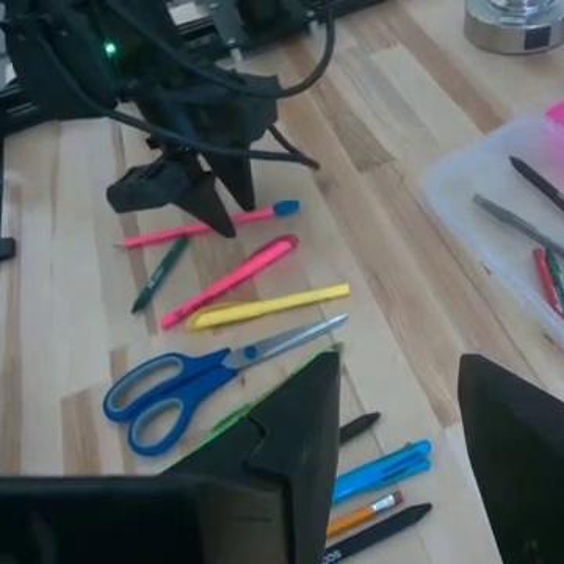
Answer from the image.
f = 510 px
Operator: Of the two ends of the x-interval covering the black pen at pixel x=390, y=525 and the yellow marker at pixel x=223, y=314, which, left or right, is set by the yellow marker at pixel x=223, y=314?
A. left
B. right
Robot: A
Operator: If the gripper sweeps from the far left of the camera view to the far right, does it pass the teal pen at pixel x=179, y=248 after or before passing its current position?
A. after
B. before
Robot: B
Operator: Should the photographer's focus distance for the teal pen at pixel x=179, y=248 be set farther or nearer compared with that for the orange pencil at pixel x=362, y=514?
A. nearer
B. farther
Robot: B
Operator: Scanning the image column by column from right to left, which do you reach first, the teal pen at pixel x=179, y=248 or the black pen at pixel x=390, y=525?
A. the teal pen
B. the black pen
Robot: B
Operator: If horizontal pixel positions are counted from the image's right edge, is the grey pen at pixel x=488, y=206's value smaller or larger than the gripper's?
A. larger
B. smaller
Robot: B
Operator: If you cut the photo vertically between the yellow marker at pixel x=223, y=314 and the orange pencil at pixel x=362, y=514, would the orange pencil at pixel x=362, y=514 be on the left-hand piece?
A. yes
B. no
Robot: B
